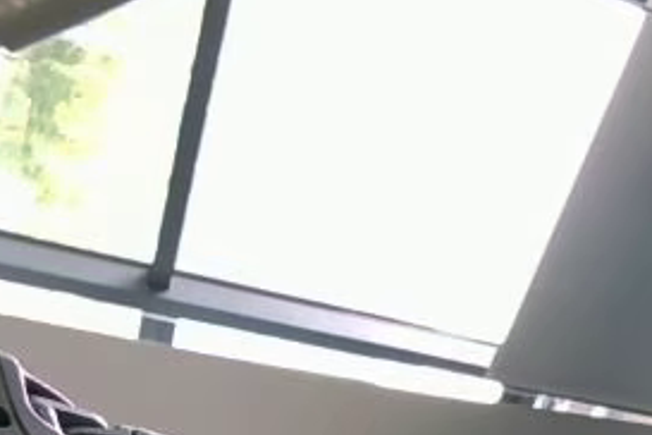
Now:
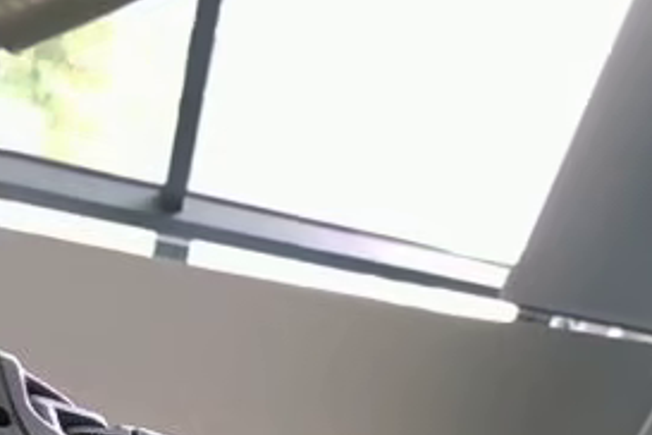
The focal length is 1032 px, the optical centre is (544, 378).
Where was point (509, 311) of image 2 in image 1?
[495, 391]
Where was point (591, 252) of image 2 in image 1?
[576, 331]
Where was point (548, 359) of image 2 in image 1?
out of view
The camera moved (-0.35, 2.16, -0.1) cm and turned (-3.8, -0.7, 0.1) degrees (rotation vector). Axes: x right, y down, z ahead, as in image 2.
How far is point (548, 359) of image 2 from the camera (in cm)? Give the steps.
Same point in image 1: out of view, so can't triangulate
Estimated depth ~ 220.8 cm
